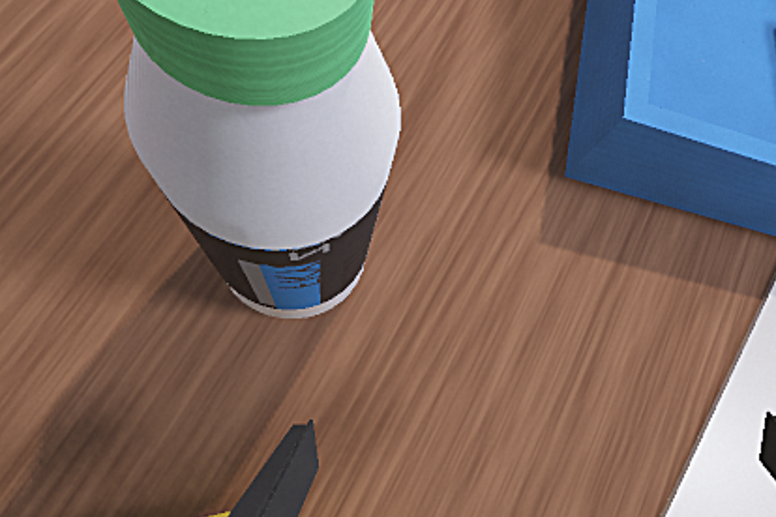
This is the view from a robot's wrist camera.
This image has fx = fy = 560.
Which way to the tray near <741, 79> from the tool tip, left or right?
right
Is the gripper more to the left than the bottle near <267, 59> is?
no
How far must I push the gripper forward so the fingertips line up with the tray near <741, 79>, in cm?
16.1
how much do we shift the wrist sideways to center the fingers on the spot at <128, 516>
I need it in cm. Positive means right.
-10.5
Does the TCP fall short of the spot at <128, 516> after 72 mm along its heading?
no
